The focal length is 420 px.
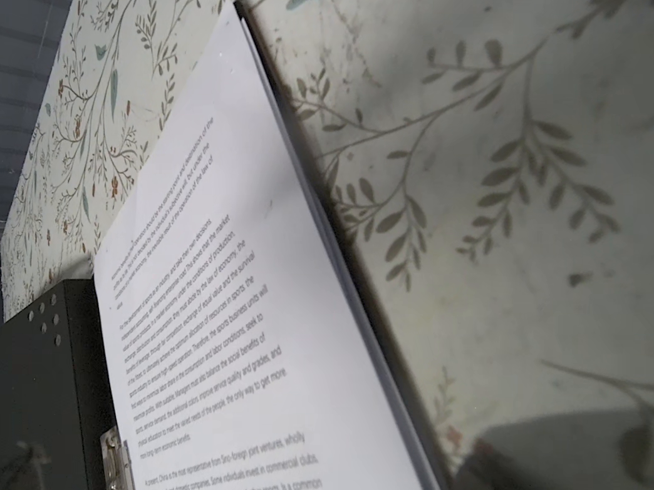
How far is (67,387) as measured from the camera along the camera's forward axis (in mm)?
251

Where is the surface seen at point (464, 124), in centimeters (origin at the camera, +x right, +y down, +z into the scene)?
(3.0, -2.6, 10.3)

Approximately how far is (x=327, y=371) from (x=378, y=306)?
1.03 inches

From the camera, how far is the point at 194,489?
0.184 metres

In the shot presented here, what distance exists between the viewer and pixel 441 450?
107 millimetres

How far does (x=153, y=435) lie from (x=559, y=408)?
0.195 m

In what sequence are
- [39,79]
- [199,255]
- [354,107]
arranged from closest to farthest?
[354,107]
[199,255]
[39,79]

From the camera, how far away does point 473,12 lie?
0.101 meters

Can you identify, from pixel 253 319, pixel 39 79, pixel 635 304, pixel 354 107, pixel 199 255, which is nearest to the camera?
pixel 635 304

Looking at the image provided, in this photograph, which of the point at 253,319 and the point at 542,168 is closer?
the point at 542,168

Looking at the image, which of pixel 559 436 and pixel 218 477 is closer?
pixel 559 436

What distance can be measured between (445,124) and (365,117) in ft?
0.079

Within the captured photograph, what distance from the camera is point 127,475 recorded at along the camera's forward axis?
0.237m

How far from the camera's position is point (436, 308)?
10.8 cm

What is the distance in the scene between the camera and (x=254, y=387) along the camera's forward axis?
0.504ft

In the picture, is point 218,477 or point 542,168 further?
point 218,477

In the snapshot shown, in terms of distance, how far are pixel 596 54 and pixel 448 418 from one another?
76mm

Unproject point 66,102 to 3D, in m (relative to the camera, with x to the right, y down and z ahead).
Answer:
(-0.240, -0.123, 0.350)

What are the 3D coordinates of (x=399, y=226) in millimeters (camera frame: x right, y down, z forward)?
(17, -4, 115)

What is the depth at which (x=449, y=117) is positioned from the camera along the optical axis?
0.345 ft

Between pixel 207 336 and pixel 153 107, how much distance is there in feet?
0.411

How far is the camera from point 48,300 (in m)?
0.274
